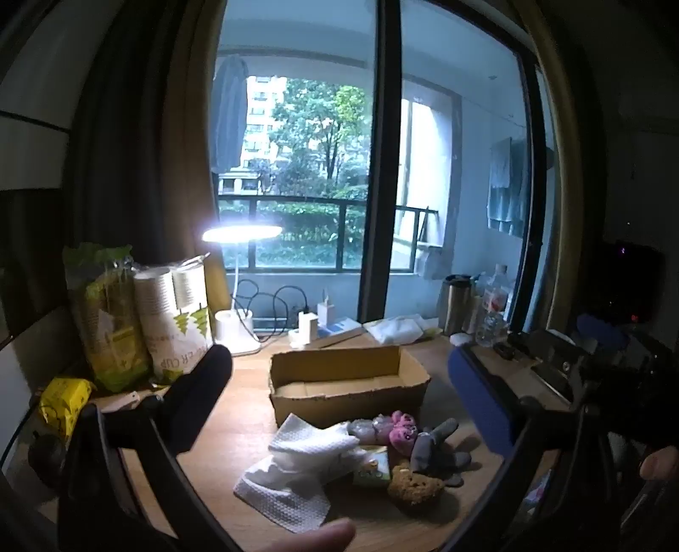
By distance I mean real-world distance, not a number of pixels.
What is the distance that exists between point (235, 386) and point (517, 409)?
0.48 metres

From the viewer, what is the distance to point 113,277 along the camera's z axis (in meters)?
0.31

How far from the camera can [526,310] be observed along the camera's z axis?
1065 mm

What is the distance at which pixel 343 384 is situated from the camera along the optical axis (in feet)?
1.55

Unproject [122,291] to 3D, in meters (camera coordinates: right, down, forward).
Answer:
(-0.367, 0.030, 0.330)

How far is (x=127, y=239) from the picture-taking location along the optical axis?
1.335 ft

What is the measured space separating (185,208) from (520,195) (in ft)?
6.49

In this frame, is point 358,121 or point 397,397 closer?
point 397,397

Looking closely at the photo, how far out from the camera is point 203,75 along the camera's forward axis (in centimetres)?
37.5

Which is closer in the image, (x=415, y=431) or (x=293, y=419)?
(x=293, y=419)

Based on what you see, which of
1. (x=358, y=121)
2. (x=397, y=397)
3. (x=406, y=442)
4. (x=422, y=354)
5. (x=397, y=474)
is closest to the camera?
(x=397, y=474)

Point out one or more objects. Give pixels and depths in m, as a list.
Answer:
- grey glove (436, 450): 0.282 m
- pink plush (400, 429): 0.318 m
- small green packet (373, 465): 0.265 m
- empty low cardboard box (347, 382): 0.478 m
- brown sponge (415, 484): 0.229 m

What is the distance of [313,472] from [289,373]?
0.754 ft

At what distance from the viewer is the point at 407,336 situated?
64.2cm

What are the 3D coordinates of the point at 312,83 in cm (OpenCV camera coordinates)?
(-9.1, -68.6, 75.4)

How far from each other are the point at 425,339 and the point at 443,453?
408mm

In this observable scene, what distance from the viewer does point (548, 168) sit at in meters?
0.91

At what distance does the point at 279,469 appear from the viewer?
0.24m
